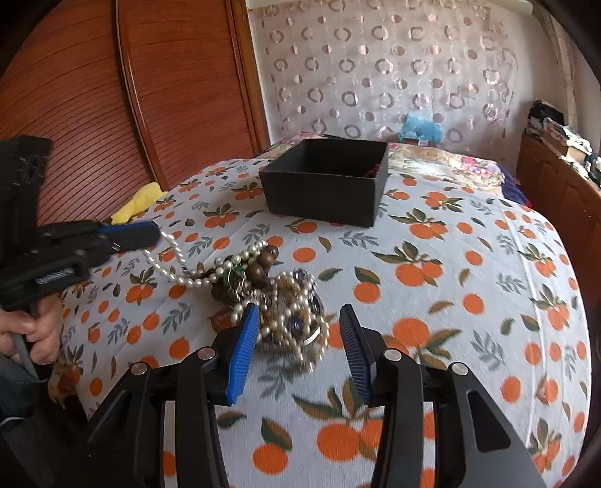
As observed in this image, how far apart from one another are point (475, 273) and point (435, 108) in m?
2.00

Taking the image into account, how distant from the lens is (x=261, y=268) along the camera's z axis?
6.86 inches

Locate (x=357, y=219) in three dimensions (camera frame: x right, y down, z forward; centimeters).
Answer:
(5.9, -3.5, 23.1)

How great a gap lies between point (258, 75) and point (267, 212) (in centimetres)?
231.1

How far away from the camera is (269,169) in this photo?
0.26 metres

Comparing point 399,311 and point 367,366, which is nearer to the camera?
point 367,366

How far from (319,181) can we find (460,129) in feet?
6.59

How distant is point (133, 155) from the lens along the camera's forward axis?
0.69 metres

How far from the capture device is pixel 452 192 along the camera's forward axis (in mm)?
265

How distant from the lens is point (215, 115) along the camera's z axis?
3.237 ft

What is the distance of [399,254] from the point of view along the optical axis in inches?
7.87

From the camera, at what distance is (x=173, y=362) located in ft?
0.49

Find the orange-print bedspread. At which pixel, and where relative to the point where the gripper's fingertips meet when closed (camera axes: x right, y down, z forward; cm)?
(451, 263), offset (13.9, -2.7, 5.1)

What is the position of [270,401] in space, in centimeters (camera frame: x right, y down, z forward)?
(-1.8, 9.4, 12.4)

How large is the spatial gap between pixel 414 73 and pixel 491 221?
191.3 cm

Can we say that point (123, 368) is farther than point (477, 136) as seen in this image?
No

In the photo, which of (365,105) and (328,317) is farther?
(365,105)

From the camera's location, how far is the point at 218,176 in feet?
1.36
